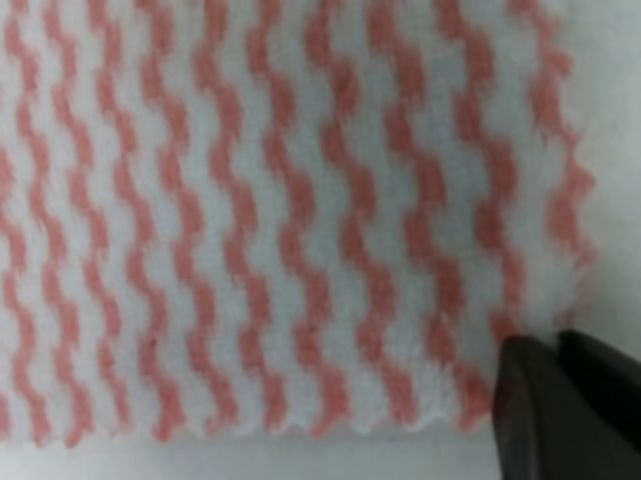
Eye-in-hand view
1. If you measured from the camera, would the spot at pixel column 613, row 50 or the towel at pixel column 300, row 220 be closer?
It's the spot at pixel column 613, row 50.
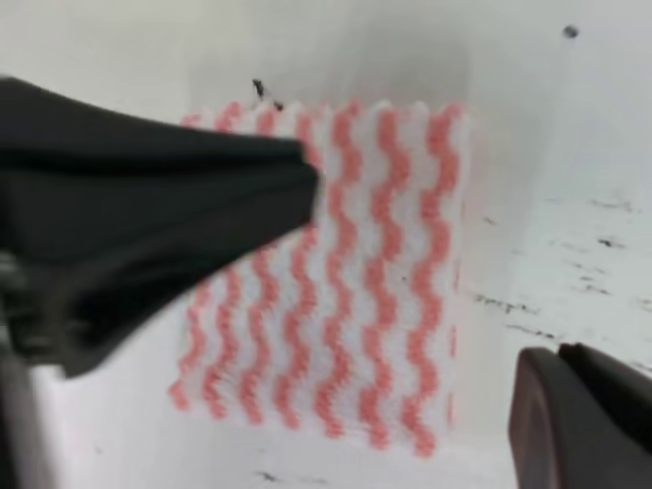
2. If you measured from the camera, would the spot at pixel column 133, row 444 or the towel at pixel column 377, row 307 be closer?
It's the towel at pixel column 377, row 307.
